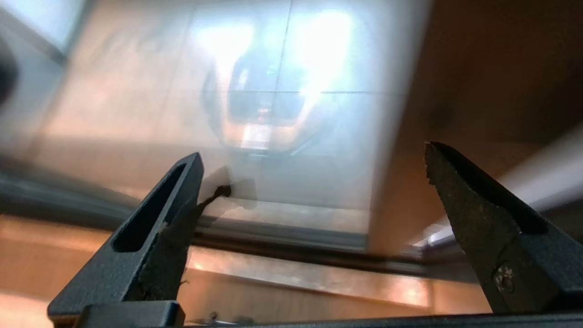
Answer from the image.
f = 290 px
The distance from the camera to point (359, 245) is 1037 mm.
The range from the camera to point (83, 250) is 1182 mm.
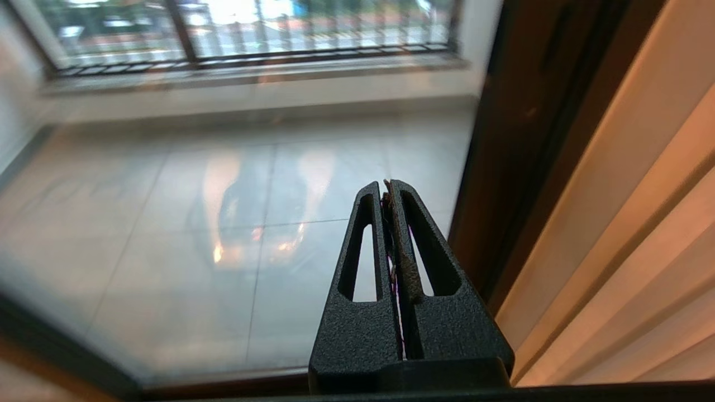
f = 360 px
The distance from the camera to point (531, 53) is 438 mm.
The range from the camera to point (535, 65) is 446 mm.
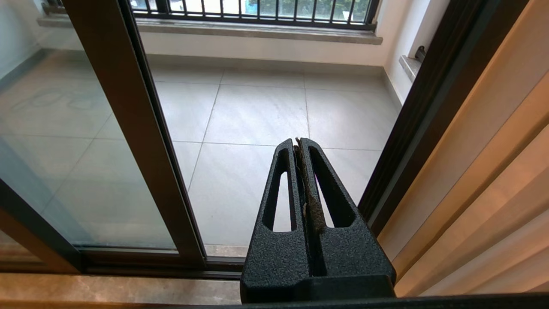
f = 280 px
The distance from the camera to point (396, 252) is 717 mm.
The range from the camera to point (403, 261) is 692 mm.
